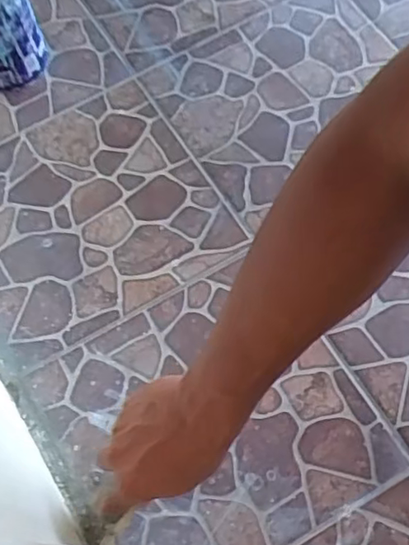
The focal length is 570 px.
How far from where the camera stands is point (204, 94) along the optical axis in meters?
0.78

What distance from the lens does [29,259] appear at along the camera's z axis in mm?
683

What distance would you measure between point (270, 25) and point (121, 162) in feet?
0.88

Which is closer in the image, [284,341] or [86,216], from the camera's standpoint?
[284,341]

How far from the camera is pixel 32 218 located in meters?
0.71

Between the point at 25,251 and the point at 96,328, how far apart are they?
0.428 feet

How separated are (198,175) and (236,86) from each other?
0.451ft

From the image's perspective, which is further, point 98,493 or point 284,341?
point 98,493

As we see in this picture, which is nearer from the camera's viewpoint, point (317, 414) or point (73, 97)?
point (317, 414)

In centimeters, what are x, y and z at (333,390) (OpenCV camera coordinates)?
(13.2, 12.2, 56.8)

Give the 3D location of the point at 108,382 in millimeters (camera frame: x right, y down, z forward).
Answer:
(-99, 117, 597)

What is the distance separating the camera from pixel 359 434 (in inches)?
21.31

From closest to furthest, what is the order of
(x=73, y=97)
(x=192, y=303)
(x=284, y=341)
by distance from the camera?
(x=284, y=341) < (x=192, y=303) < (x=73, y=97)

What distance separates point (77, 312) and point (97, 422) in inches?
5.03

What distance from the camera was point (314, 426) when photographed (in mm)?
550

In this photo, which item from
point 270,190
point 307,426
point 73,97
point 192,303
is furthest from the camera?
point 73,97

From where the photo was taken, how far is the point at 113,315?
63.7cm

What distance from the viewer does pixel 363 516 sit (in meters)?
0.50

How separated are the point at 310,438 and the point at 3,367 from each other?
0.33m

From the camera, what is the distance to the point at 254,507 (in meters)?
0.52

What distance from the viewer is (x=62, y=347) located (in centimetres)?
62.4

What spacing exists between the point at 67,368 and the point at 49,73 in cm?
40.7

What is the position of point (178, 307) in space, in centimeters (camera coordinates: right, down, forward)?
(-2.7, 4.3, 63.2)
